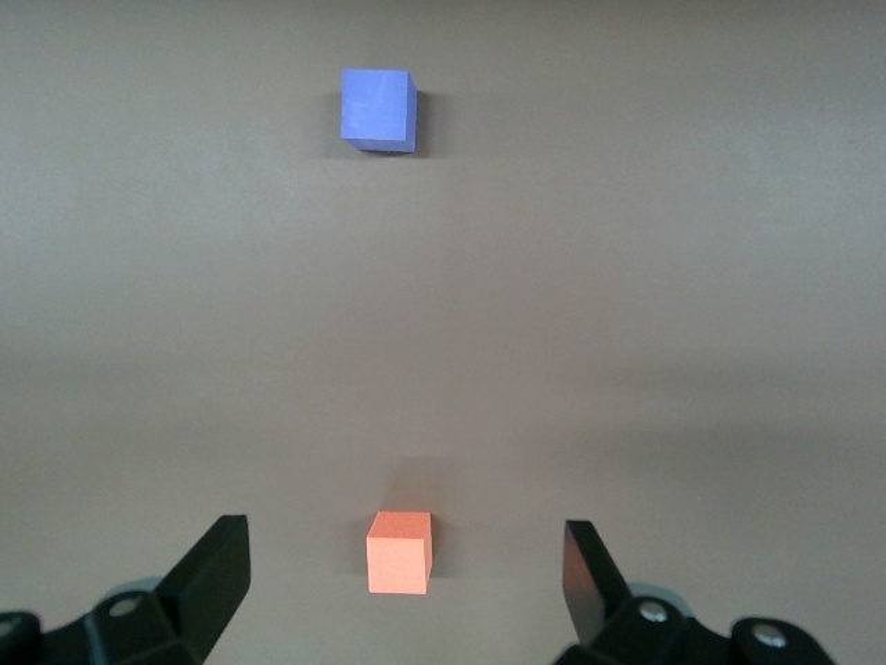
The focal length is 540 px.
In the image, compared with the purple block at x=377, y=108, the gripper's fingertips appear lower.
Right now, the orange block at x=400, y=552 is 425 millimeters from the gripper tips.
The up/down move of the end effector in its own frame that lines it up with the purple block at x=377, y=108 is 224 millimeters up.
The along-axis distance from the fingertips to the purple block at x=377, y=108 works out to 343 millimeters.
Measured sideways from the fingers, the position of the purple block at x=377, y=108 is 48 millimeters to the left.
